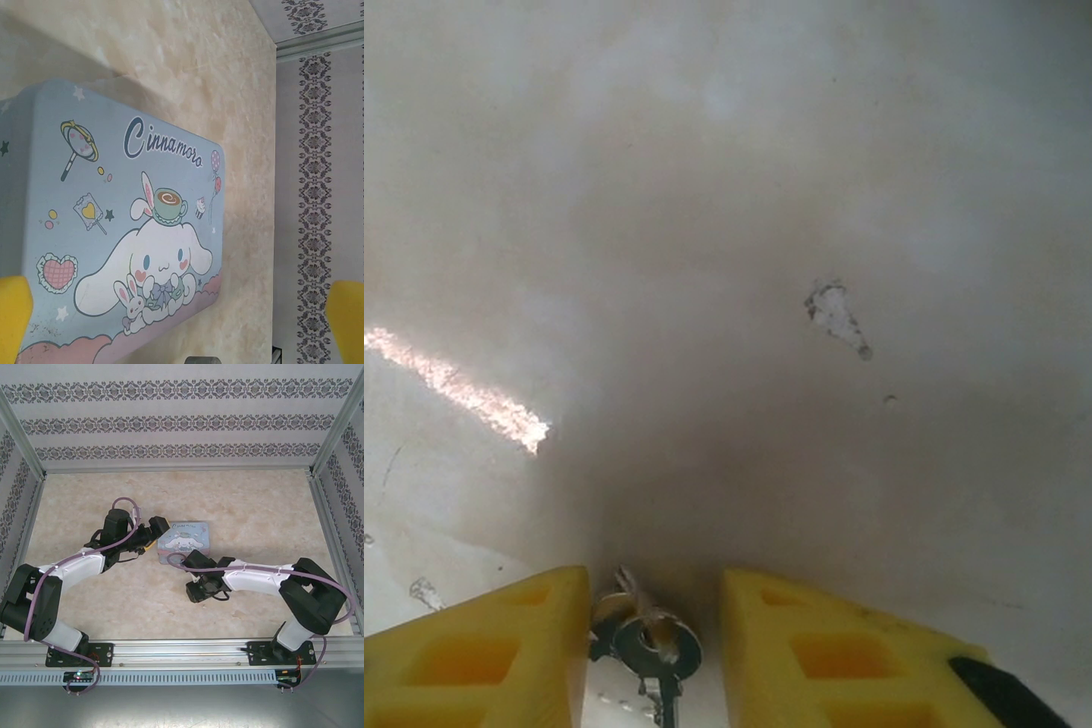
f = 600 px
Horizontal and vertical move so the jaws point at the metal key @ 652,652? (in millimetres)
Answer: left: 1, down: 8
